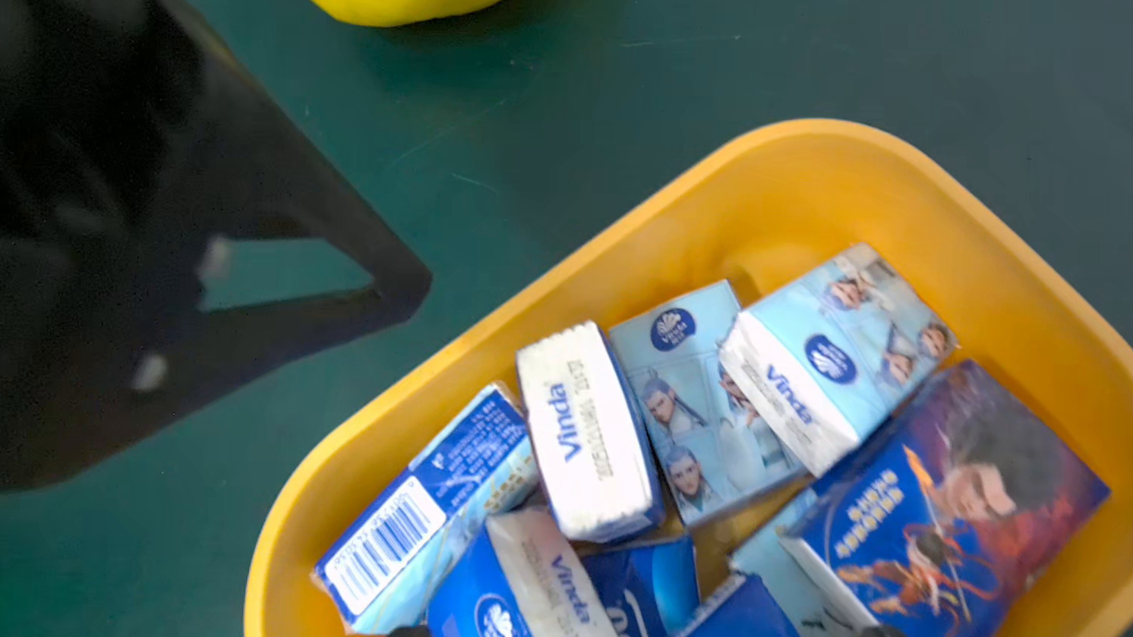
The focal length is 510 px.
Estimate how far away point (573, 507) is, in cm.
14.4
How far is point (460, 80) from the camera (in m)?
0.286
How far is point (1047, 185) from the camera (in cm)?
23.9
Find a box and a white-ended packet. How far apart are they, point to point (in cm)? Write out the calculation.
Box: pixel (1071, 306), depth ≈ 15.3 cm
White-ended packet: pixel (591, 432), depth ≈ 14.9 cm
Gap in the image plane ≈ 14.7 cm
Depth gap = 15.3 - 14.9 = 0.4 cm
Straight-line distance = √(gap in the image plane² + depth gap²) = √(14.7² + 0.4²) = 14.7 cm
